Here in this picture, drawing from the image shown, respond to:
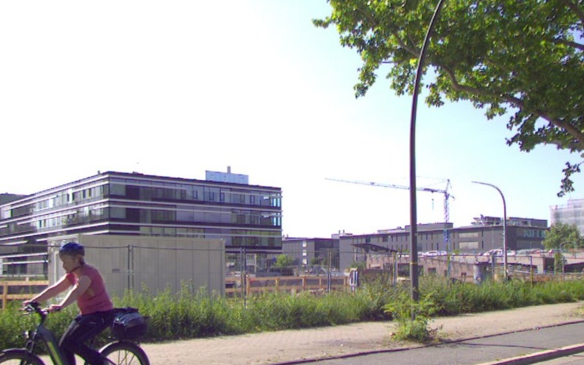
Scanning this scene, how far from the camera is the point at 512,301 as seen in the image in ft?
75.1

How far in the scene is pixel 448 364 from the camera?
9.74 metres

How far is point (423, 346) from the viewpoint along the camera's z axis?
12126mm

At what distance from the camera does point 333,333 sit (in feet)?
44.2

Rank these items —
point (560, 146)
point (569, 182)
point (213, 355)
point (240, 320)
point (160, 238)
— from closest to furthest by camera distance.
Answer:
1. point (213, 355)
2. point (240, 320)
3. point (160, 238)
4. point (569, 182)
5. point (560, 146)

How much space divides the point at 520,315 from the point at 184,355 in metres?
11.9

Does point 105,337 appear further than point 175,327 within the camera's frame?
No

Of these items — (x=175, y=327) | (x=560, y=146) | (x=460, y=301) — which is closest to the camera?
(x=175, y=327)

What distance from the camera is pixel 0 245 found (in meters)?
12.4

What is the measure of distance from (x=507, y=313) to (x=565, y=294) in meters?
8.05

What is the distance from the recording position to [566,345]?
12198 mm

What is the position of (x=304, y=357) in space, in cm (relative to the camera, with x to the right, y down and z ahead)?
(19, 271, 990)

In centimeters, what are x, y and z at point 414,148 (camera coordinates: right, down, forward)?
(262, -67, 1380)

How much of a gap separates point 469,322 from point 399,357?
264 inches

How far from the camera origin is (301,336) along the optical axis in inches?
513

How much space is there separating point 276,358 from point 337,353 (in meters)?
1.31

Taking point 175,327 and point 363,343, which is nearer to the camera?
point 363,343

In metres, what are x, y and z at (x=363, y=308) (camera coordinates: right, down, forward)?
(1.94, 3.29, 16.83)

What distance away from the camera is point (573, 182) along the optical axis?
23.6 m

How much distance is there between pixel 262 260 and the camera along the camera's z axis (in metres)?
17.2

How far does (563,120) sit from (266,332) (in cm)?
1330

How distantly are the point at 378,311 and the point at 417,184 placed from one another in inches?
184

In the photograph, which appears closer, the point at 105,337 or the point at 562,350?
the point at 105,337
